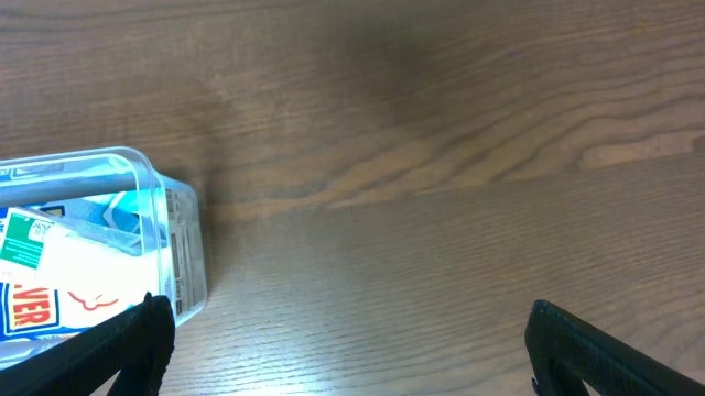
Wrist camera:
> So how far away from us is the container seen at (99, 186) in this picture, in inches?
10.8
> From the wrist camera, does the container show up left or right of the gripper?
left
